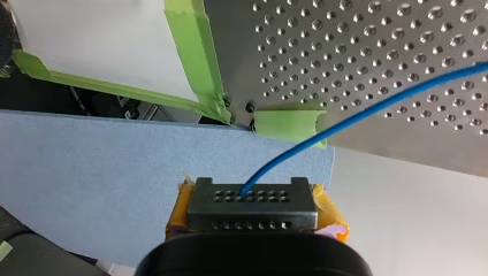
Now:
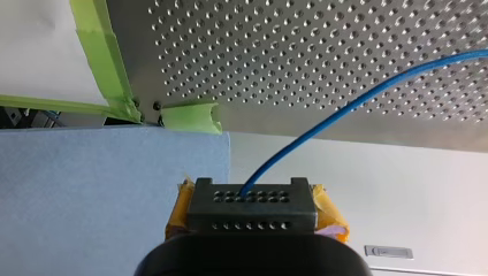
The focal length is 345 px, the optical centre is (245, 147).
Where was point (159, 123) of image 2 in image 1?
[250, 127]
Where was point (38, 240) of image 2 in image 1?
[122, 228]
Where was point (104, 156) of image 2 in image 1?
[188, 157]
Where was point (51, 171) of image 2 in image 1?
[135, 165]
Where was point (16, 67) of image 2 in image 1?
[106, 51]
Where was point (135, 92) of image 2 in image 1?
[226, 89]
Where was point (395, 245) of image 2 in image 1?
out of view
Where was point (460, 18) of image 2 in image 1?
out of view
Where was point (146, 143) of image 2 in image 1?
[234, 147]
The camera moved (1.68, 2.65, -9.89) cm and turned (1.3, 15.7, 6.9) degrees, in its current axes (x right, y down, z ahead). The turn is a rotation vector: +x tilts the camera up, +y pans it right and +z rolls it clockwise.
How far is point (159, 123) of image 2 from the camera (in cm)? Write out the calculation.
In image 1: (250, 127)
Lens distortion: small
Without the rotation = (250, 127) rotated by (-1.3, -15.7, -6.9) degrees = (152, 140)
Disparity in y = 140 - 123 = 17 px
Pixels from centre = 140 - 147 = -7 px
Depth = (focal length * move down - pixels from centre * move ahead) / disparity = (345 * 2.65 - (-7) * (-9.89)) / 17 = (914.25 - 69.23) / 17 = 845.02 / 17 = 49.7 cm
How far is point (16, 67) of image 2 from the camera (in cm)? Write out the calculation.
In image 1: (106, 51)
Lens distortion: small
Without the rotation = (106, 51) rotated by (-1.3, -15.7, -6.9) degrees = (-32, 70)
Disparity in x = -32 - 16 = -48 px
Pixels from centre = -32 - 245 = -277 px
Depth = (focal length * move right - pixels from centre * move ahead) / disparity = (345 * 1.68 - (-277) * (-9.89)) / (-48) = (579.6 - 2739.53) / (-48) = -2159.93 / (-48) = 45.0 cm
